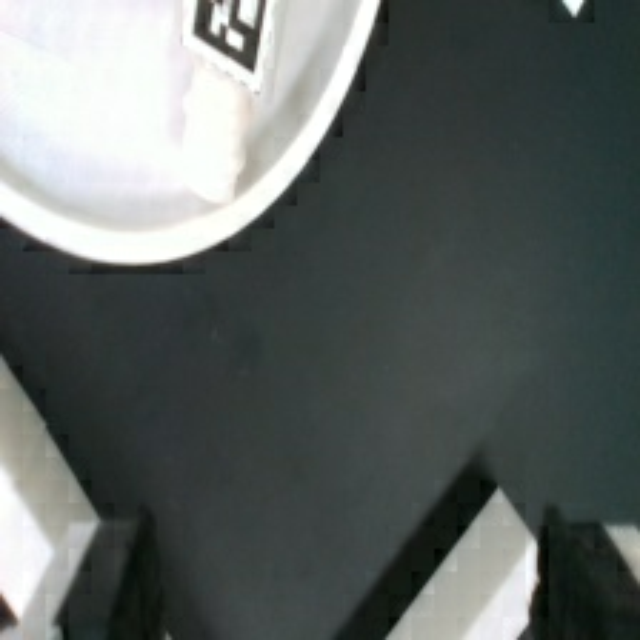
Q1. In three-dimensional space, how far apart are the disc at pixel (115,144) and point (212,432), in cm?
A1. 7.7 cm

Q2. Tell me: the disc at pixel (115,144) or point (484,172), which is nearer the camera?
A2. the disc at pixel (115,144)

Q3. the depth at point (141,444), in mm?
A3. 194 mm

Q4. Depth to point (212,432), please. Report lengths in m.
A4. 0.199 m

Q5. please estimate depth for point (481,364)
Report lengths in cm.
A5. 22.0 cm

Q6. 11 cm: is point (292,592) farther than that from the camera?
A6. yes

